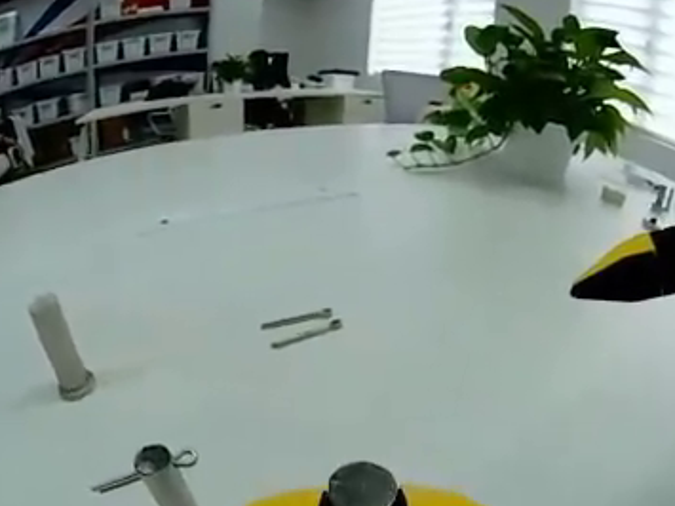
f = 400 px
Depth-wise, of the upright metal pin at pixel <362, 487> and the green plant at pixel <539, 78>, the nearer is the upright metal pin.
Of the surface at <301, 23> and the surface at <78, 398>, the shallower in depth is the surface at <78, 398>.
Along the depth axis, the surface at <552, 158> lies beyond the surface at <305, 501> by 24 in.
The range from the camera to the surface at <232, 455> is 7 in.
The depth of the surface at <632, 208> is 27 in.
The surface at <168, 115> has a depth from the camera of 152 in.
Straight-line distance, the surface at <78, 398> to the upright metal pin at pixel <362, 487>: 8 in.
